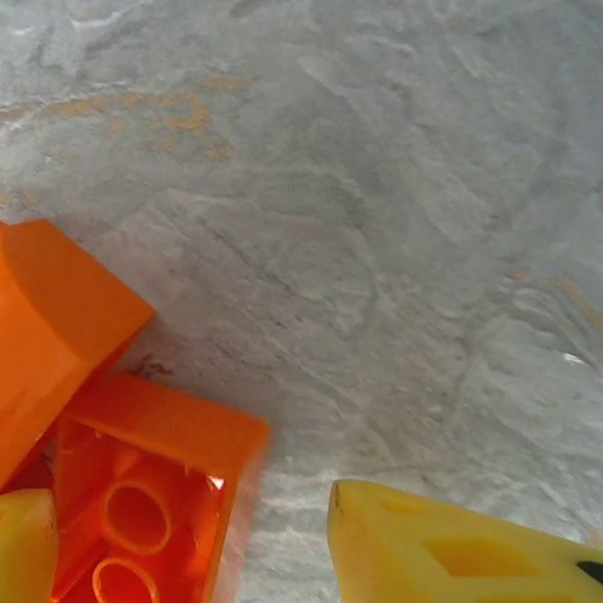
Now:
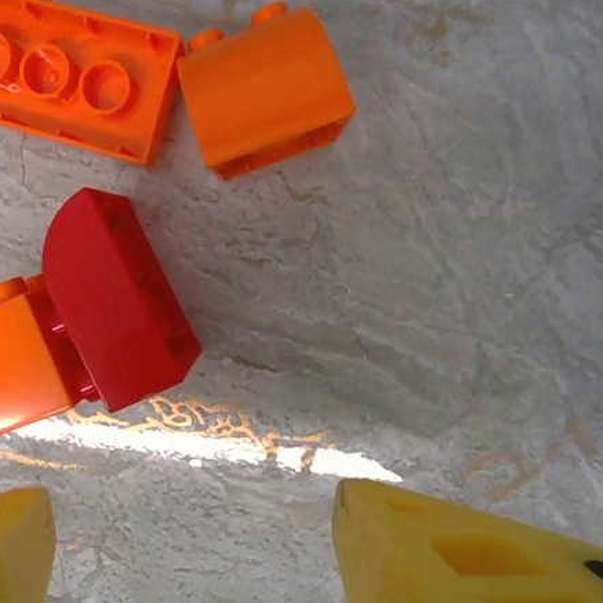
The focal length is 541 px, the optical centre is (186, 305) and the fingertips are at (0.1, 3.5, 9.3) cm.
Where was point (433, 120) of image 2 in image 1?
[243, 230]
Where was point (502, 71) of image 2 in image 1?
[302, 135]
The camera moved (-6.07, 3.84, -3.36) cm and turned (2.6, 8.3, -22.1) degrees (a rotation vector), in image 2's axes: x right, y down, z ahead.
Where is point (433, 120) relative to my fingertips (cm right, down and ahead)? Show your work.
In image 1: (243, 230)
Lens distortion: small
Without the rotation = (243, 230) rotated by (-2.6, -8.3, 22.1) degrees = (185, 267)
Parallax in x = 185 - 433 = -248 px
Pixels from centre = 185 - 186 = -1 px
Depth = (focal length * move right - pixels from centre * move ahead) / parallax = (541 * (-6.07) - (-1) * (-3.36)) / (-248) = (-3283.87 - 3.36) / (-248) = -3287.23 / (-248) = 13.3 cm
Right of the camera = (x - centre x) * depth / focal length = (433 - 186) * 13.3 / 541 = 6.1 cm
Down from the camera = (y - centre y) * depth / focal length = (120 - 305) * 13.3 / 541 = -4.5 cm
Offset = (right, down, depth) - fingertips = (6.1, -4.5, 13.3) - (0.1, 3.5, 9.3) = (6.0, -8.0, 4.0) cm
Is that point where the fingertips would close? no
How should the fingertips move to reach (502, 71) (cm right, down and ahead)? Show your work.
In image 1: (302, 135)
Lens distortion: small
Without the rotation = (302, 135) rotated by (-2.6, -8.3, 22.1) degrees = (271, 204)
Parallax in x = 271 - 502 = -231 px
Pixels from centre = 271 - 186 = 85 px
Depth = (focal length * move right - pixels from centre * move ahead) / parallax = (541 * (-6.07) - 85 * (-3.36)) / (-231) = (-3283.87 - (-285.6)) / (-231) = -2998.27 / (-231) = 13.0 cm
Right of the camera = (x - centre x) * depth / focal length = (502 - 186) * 13.0 / 541 = 7.6 cm
Down from the camera = (y - centre y) * depth / focal length = (71 - 305) * 13.0 / 541 = -5.6 cm
Offset = (right, down, depth) - fingertips = (7.6, -5.6, 13.0) - (0.1, 3.5, 9.3) = (7.5, -9.1, 3.7) cm
Is that point where the fingertips would close? no
